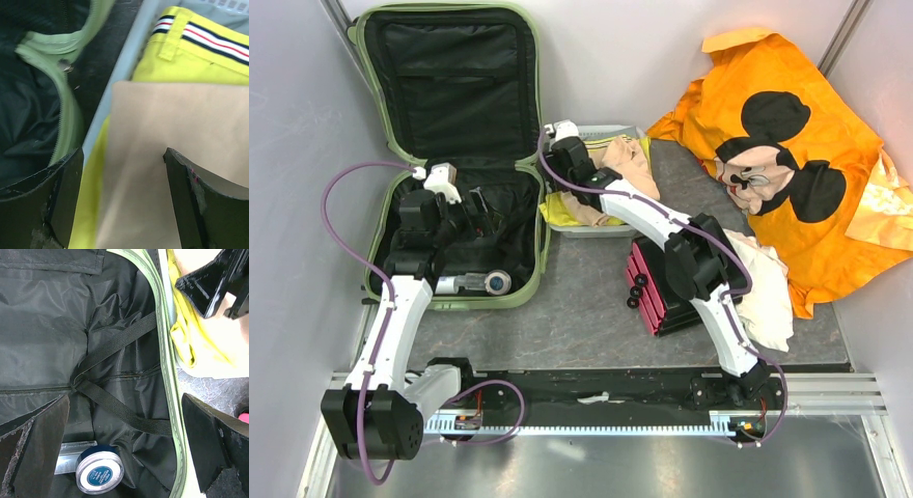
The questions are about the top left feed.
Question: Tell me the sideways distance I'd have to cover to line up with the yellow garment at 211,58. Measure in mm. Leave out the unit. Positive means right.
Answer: 74

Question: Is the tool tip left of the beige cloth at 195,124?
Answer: Yes.

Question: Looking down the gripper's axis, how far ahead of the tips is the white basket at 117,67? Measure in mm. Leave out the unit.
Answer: 79

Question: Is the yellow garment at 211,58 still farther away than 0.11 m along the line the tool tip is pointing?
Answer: No.

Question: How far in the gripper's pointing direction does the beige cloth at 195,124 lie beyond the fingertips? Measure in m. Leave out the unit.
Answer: 0.019

